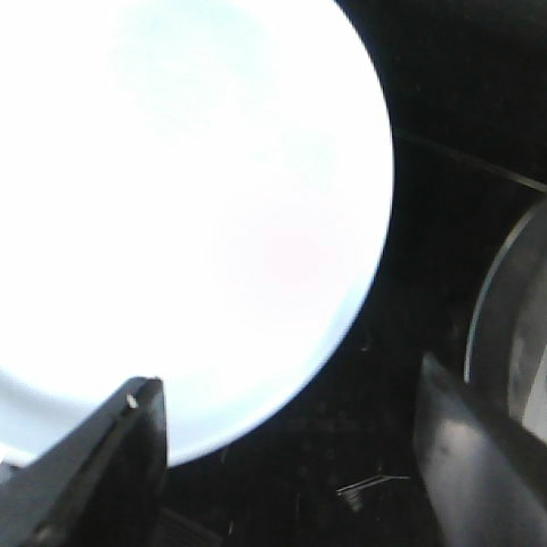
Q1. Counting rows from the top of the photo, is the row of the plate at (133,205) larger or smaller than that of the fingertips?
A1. Smaller.

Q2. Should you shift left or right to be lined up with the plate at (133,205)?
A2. Left.

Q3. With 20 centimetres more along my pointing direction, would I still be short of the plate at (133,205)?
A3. No.

